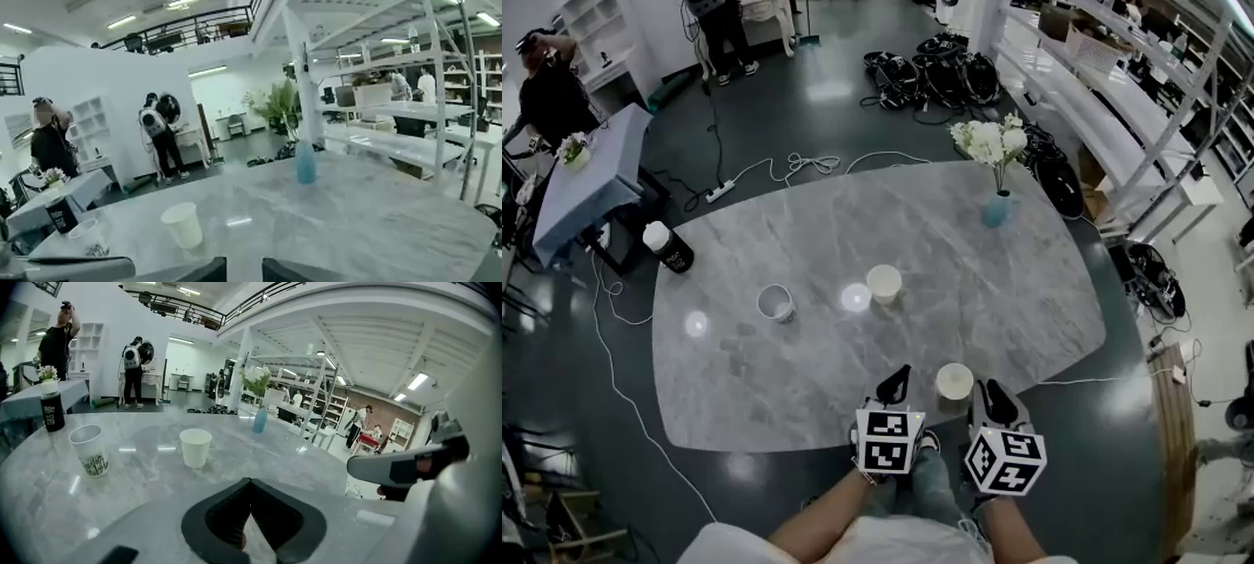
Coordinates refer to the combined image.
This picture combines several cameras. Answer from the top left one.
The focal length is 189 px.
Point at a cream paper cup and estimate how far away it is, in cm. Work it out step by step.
Position in the image: (182, 224)
Edges: (171, 233), (198, 220)
Apparent span = sqrt((198 - 171)^2 + (233 - 220)^2) = 30 px
Actual span: about 5.8 cm
Depth = focal length * actual span / apparent span = 189 * 5.8 / 30 = 36.5 cm
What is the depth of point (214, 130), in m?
5.58
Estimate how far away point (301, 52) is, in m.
2.53
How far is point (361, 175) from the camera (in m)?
0.48
